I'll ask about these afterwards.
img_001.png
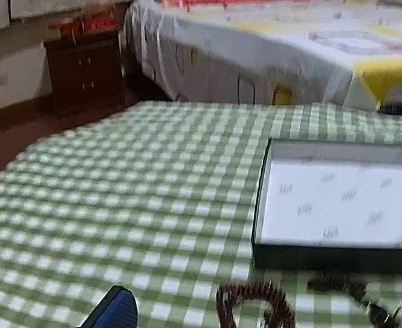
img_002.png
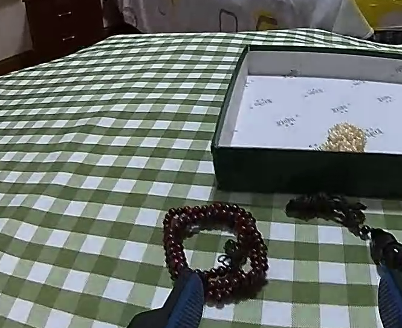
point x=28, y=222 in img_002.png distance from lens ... 249 mm.
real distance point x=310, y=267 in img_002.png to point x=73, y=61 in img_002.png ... 474 mm.
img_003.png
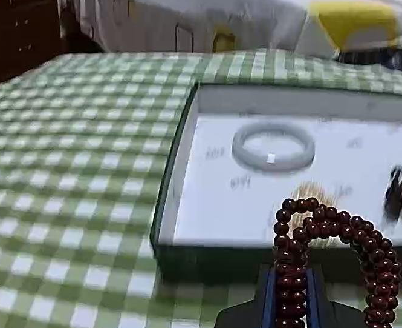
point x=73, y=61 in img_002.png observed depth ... 531 mm.
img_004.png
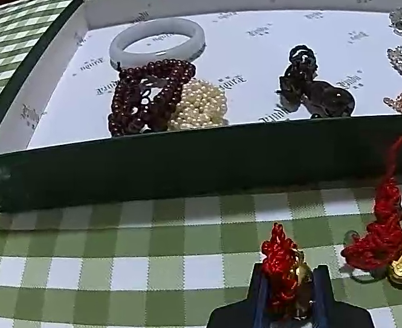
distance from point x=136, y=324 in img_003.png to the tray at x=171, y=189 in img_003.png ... 89 mm.
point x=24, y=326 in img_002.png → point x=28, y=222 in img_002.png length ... 86 mm.
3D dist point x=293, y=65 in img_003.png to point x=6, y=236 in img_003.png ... 425 mm.
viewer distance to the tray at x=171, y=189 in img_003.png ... 241 mm.
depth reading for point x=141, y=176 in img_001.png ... 488 mm.
